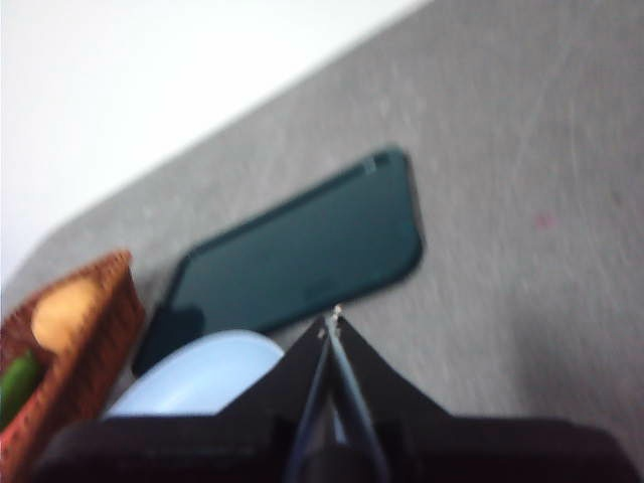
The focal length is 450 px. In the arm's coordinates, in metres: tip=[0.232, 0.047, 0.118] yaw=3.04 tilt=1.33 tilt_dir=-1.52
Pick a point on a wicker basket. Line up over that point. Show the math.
Wicker basket: at (72, 389)
Where the gripper would land: below the image
Gap right in the image ≈ -0.275 m
Gap up in the image ≈ 0.128 m
Image right, in the arm's axes = (cos(yaw), sin(yaw)) = (cos(3.04), sin(3.04)) = (-0.995, 0.101)
Image up, in the arm's axes = (-sin(yaw), cos(yaw)) = (-0.101, -0.995)
Move = gap right × image right + gap up × image up = -0.275 × (-0.995, 0.101) + 0.128 × (-0.101, -0.995) = (0.261, -0.155) m
Target = tip + move = (0.232, 0.047) + (0.261, -0.155) = (0.493, -0.108) m
Distance to move = √(0.261² + (-0.155)²) = 0.304 m
Lined up before the move (within 0.02 m)? 0.304 ≥ 0.02, so no
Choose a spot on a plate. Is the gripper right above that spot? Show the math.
Plate: at (204, 374)
Where the gripper would land: below the image
Gap right in the image ≈ -0.167 m
Gap up in the image ≈ 0.120 m
Image right, in the arm's axes = (cos(yaw), sin(yaw)) = (cos(3.04), sin(3.04)) = (-0.995, 0.101)
Image up, in the arm's axes = (-sin(yaw), cos(yaw)) = (-0.101, -0.995)
Move = gap right × image right + gap up × image up = -0.167 × (-0.995, 0.101) + 0.120 × (-0.101, -0.995) = (0.154, -0.136) m
Target = tip + move = (0.232, 0.047) + (0.154, -0.136) = (0.386, -0.089) m
Distance to move = √(0.154² + (-0.136)²) = 0.205 m
Lined up (within 0.02 m)? 0.205 ≥ 0.02, so no
